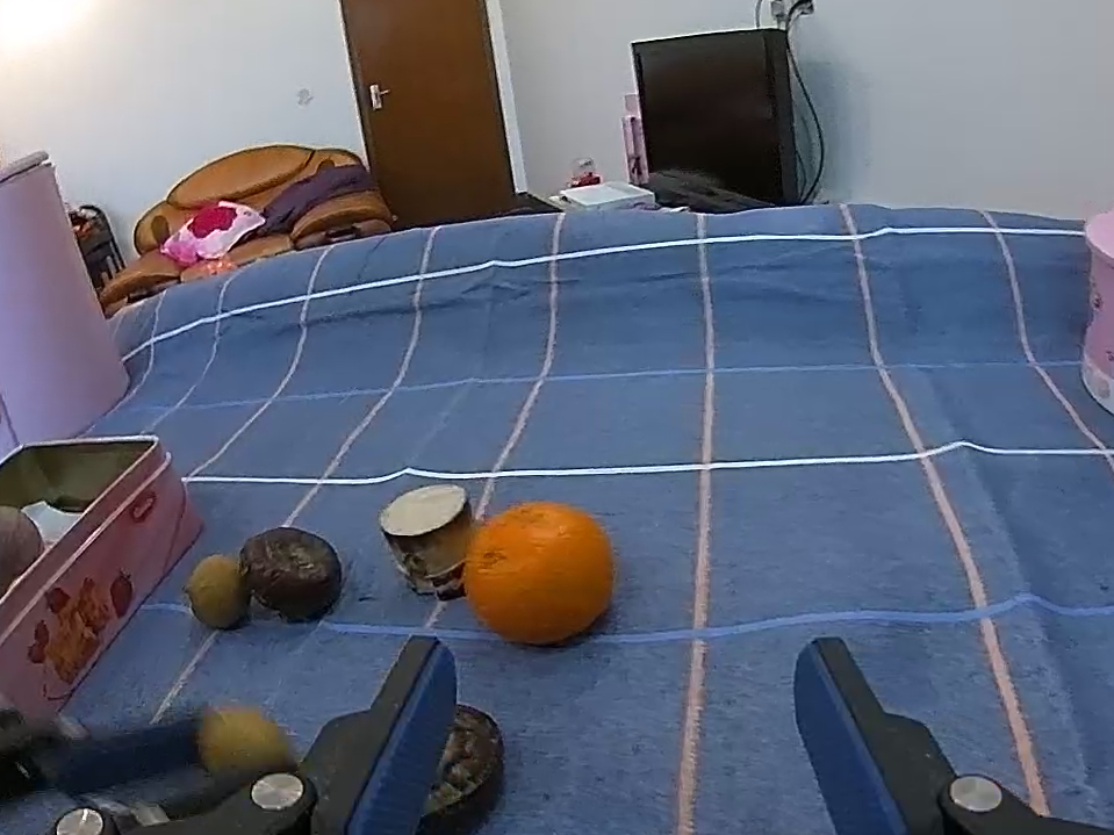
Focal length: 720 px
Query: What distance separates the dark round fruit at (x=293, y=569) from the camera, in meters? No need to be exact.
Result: It's roughly 0.23 meters from the lens.
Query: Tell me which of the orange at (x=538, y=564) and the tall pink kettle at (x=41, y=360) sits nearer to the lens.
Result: The orange, I think.
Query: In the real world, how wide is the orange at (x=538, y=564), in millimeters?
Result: About 44 millimeters.
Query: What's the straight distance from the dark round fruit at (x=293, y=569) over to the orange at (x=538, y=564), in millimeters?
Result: They're about 93 millimeters apart.
